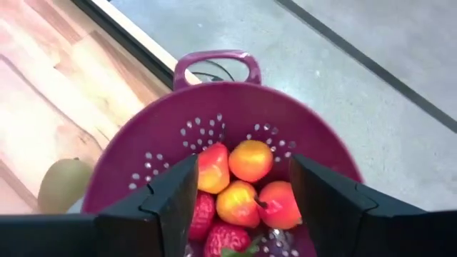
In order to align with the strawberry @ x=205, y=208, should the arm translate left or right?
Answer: With the gripper as reference, the strawberry @ x=205, y=208 sits to the left.
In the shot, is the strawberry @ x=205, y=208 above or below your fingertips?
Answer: The strawberry @ x=205, y=208 appears below the fingertips in the shot.
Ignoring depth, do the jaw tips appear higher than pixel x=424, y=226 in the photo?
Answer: Yes.
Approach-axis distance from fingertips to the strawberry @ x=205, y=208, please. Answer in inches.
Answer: Looking down the gripper's axis, the fingertips are behind the strawberry @ x=205, y=208 by 1.2 inches.
